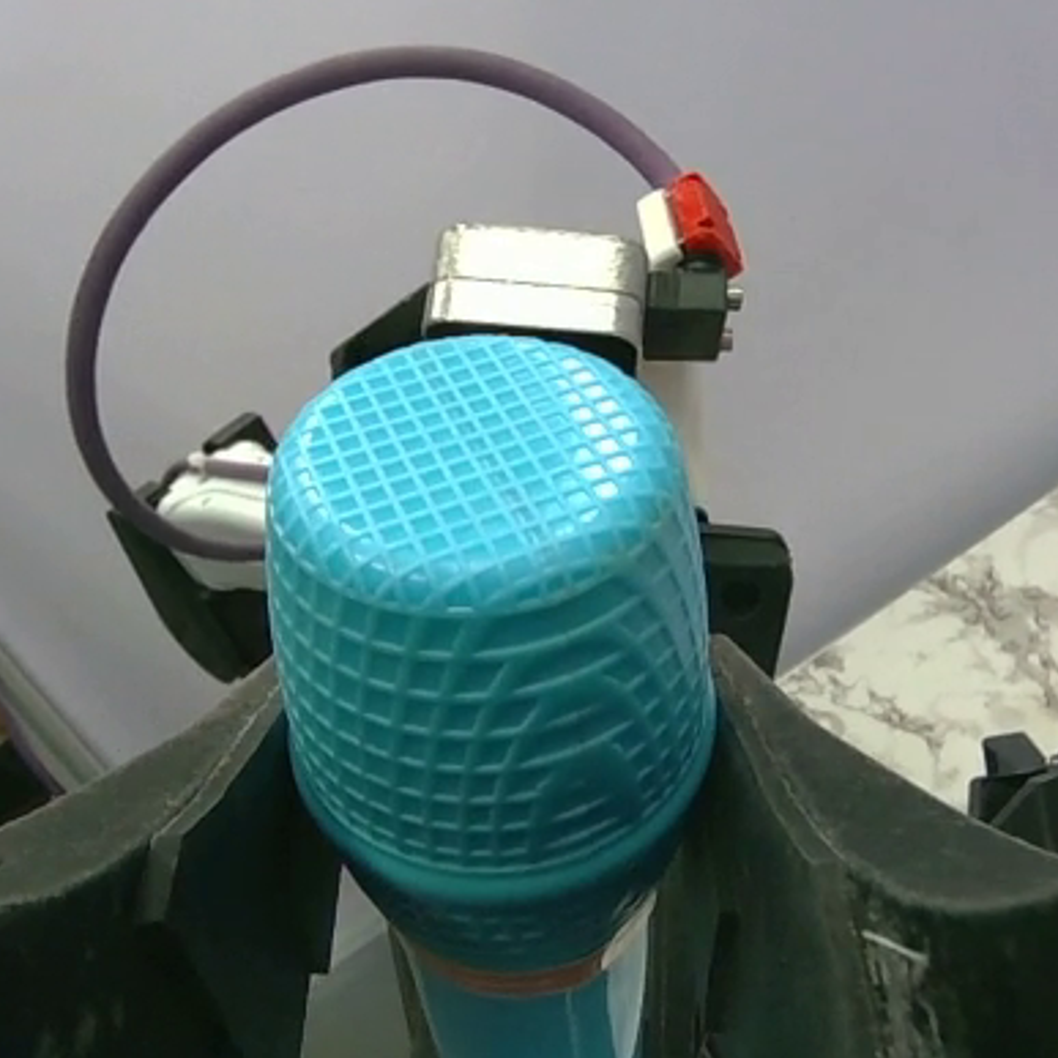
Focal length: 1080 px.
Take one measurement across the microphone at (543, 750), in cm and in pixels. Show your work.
True size ≈ 4.1 cm
Edges: (295, 773), (712, 735)
Size in pixels = √((712 - 295)² + (773 - 735)²) = 419 px
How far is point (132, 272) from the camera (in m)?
0.759
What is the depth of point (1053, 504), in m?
0.932
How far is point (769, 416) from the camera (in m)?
0.921
